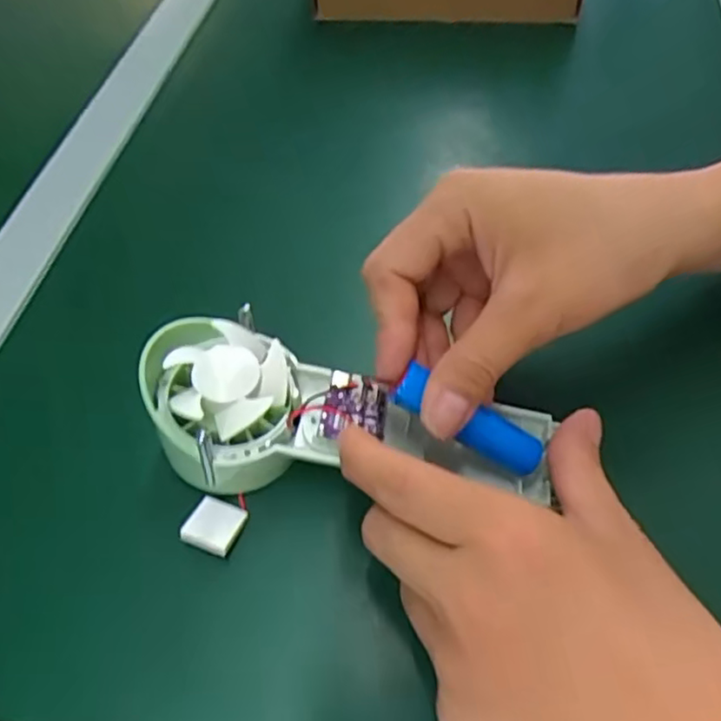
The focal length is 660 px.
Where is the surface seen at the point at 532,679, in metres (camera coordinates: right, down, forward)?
(0.049, 0.090, 0.185)

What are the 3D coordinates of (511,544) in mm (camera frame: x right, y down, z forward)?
(44, 53, 190)

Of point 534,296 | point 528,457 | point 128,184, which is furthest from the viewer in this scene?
point 128,184

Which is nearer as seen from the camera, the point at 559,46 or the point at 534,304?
the point at 534,304

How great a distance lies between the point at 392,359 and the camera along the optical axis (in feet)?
0.81

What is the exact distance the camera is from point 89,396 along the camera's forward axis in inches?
16.24

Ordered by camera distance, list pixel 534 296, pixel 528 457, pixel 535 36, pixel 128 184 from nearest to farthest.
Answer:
pixel 534 296
pixel 528 457
pixel 128 184
pixel 535 36

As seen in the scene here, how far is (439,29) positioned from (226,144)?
189 millimetres

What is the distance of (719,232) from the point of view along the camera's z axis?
24.1 centimetres

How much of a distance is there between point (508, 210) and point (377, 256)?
0.05m

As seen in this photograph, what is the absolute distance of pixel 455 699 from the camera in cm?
19.4

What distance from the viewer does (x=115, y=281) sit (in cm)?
55.3

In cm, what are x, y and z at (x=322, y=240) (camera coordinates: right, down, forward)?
(-3.5, -11.2, 61.4)

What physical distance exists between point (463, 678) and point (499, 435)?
0.10 meters

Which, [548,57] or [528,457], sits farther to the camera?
[548,57]

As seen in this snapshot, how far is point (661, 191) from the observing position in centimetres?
24.4

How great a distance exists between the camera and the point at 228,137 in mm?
467

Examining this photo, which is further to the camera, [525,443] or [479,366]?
[525,443]

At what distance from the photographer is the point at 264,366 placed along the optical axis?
0.858ft

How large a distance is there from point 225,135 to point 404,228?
0.27 metres

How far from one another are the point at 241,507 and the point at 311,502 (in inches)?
1.21

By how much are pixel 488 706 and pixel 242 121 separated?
15.82 inches

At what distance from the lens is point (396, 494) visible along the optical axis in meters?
0.21
